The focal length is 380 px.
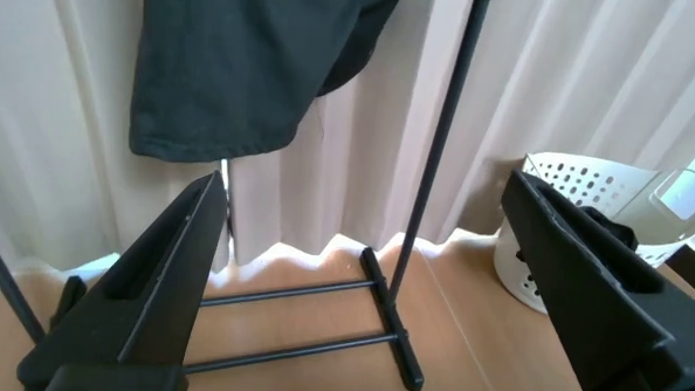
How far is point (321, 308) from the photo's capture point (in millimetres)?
984

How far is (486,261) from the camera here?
47.10 inches

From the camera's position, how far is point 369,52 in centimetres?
66.5

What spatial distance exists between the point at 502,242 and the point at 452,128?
15.39 inches

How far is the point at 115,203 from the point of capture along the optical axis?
2.654ft

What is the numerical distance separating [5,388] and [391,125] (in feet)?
3.171

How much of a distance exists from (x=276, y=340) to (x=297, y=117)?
61.4cm

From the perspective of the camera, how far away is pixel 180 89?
0.326 metres

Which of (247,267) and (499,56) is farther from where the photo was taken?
(247,267)

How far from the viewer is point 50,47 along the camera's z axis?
0.645 m

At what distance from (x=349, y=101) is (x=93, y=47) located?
489 millimetres

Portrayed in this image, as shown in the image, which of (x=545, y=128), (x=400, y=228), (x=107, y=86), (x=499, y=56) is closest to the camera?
(x=107, y=86)

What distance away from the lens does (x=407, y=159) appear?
98.0 cm

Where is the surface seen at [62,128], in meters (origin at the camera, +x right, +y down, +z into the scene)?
(-0.557, -0.132, 0.736)

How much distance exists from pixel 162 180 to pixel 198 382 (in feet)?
1.457

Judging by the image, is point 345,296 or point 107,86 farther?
point 345,296

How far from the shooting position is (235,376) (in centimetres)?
82.2

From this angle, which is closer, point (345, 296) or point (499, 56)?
point (499, 56)

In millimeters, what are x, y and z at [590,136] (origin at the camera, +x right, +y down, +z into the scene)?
(681, -166, 1086)

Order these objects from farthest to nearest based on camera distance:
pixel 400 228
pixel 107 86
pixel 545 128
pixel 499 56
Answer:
1. pixel 400 228
2. pixel 545 128
3. pixel 499 56
4. pixel 107 86

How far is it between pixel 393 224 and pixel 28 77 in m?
0.888

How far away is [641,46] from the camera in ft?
3.014

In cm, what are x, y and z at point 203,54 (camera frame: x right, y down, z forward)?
(-12.3, -12.0, 32.4)
